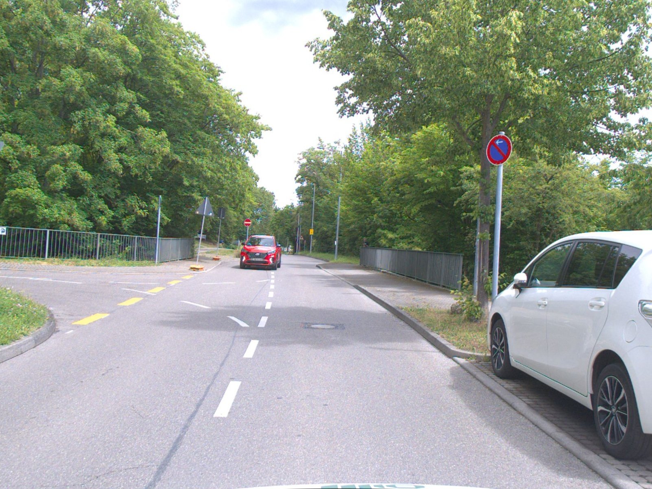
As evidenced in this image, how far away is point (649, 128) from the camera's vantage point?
1039 cm

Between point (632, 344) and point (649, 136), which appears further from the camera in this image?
point (649, 136)

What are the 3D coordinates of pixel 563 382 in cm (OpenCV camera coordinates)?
(215, 119, 593)

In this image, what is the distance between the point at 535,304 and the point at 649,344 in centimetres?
214

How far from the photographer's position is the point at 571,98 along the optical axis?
36.5 feet

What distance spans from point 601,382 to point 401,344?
491 centimetres

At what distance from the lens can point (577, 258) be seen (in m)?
5.85

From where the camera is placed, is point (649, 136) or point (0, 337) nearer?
point (0, 337)

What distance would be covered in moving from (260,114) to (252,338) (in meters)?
26.2

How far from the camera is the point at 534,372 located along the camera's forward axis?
6673 mm

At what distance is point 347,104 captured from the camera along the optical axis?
1288 cm

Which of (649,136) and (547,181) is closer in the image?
(649,136)

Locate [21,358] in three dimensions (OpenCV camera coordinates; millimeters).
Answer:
(-3739, 1337, 8163)

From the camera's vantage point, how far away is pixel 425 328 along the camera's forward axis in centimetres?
1119

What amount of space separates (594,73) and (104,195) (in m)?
22.7

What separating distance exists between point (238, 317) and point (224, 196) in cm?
2179

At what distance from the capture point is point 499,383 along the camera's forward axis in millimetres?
7140

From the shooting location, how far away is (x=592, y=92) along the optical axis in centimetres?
1059

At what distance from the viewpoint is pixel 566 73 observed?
10185 millimetres

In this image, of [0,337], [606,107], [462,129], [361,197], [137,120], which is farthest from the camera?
[361,197]

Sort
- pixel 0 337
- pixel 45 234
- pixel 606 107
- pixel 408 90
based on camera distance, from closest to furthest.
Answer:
pixel 0 337 → pixel 606 107 → pixel 408 90 → pixel 45 234

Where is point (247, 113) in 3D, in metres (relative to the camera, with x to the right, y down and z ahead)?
(-4.17, -6.61, 35.00)

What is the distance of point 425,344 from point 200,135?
25.7 metres
